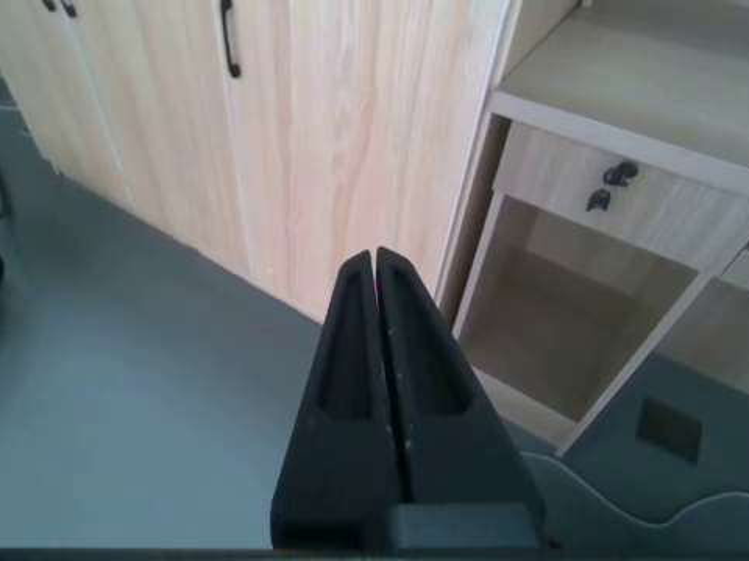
- Width across the small drawer at (671, 215), please.
[A] 0.09 m [B] 0.07 m
- A
